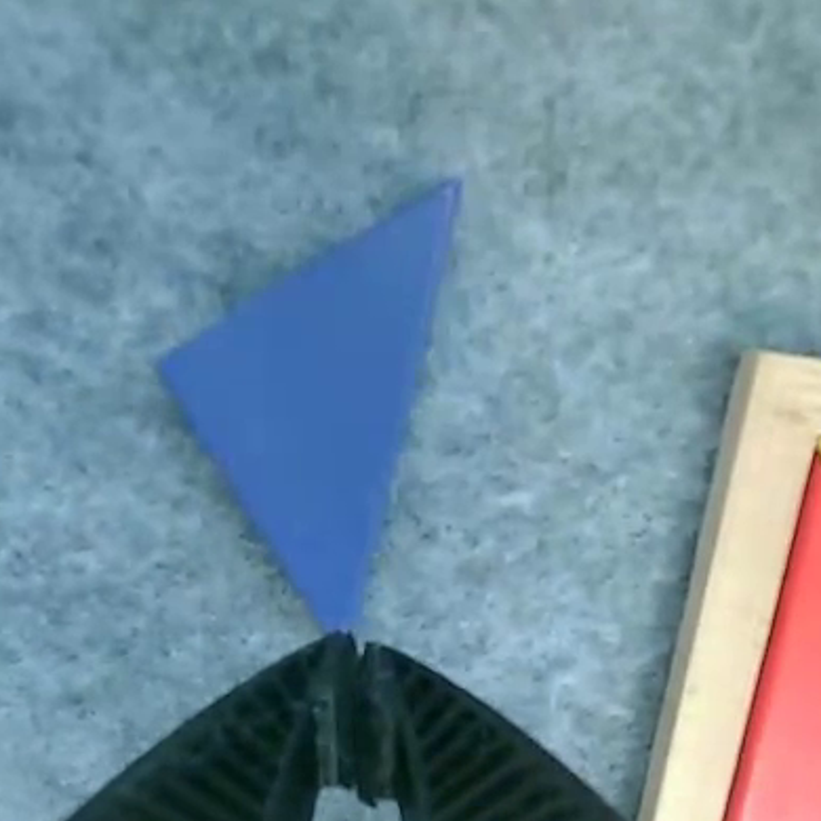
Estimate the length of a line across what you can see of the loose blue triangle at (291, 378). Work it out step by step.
Physical span ≈ 3.4 cm
Opposite edges: (173, 348), (409, 409)
Span in the image = √((409 - 173)² + (409 - 348)²) = 244 px
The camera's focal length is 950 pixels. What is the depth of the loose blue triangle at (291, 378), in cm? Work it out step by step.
Distance from the camera = focal length × physical span / span in the image = 950 × 3.4 / 244 = 13.2 cm
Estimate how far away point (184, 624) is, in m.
0.14
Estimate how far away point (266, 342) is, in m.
0.13
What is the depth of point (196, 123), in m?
0.13
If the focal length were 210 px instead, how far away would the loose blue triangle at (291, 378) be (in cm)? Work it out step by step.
Distance from the camera = focal length × physical span / span in the image = 210 × 3.4 / 244 = 2.9 cm
